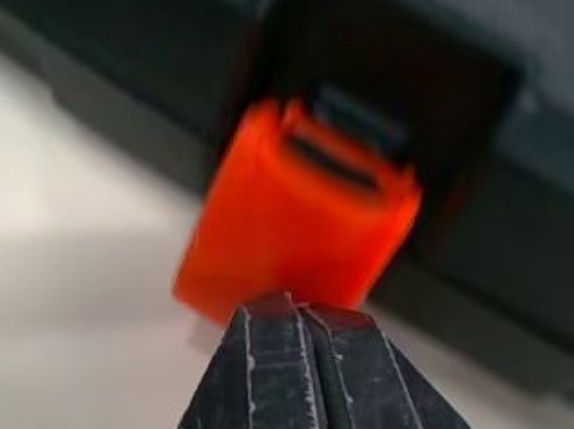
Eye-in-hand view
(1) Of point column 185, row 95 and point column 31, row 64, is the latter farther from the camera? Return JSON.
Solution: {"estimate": true}
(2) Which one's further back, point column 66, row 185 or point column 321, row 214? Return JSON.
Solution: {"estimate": "point column 66, row 185"}
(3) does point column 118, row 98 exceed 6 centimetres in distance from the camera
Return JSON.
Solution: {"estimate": true}
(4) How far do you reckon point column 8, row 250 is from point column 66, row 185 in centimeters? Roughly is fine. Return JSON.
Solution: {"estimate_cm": 2}
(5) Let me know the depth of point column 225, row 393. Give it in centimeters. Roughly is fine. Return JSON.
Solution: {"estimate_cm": 7}
